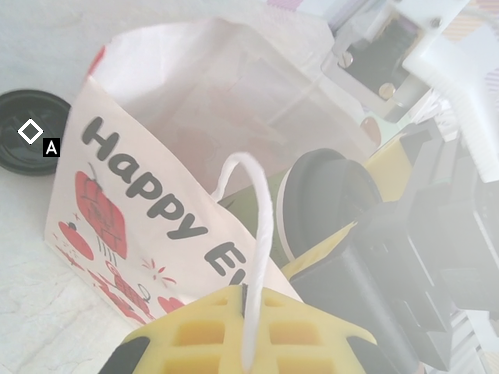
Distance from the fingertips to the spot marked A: 33.7 centimeters.
